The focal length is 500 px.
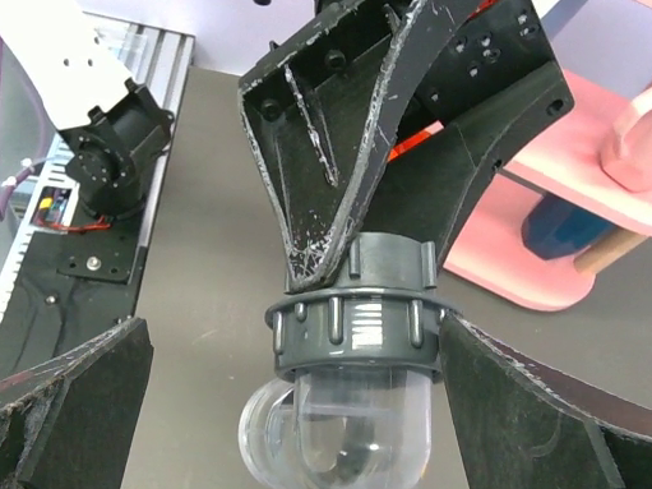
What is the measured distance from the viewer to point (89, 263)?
0.495 m

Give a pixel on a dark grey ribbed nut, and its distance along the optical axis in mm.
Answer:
(357, 322), 148 mm

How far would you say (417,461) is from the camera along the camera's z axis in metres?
0.151

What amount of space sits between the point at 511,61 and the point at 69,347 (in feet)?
1.427

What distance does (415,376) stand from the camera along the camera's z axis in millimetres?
154

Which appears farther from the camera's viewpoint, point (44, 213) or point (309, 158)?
point (44, 213)

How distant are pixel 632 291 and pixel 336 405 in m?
0.677

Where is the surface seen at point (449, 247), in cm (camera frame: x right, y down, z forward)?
(4.9, 0.1, 20.2)

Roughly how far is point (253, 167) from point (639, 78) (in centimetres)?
55.2

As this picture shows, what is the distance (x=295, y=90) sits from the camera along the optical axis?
0.587 feet

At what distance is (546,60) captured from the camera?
0.655ft

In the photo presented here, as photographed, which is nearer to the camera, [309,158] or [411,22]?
[411,22]

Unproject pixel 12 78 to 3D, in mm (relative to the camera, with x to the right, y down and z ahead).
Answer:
(-387, -204, 604)

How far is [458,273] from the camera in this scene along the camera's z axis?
60.8 centimetres

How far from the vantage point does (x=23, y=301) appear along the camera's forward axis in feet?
1.513

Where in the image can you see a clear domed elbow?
(350, 430)

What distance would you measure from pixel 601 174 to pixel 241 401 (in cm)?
40.7

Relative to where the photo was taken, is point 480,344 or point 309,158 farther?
point 309,158

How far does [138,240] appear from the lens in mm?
528
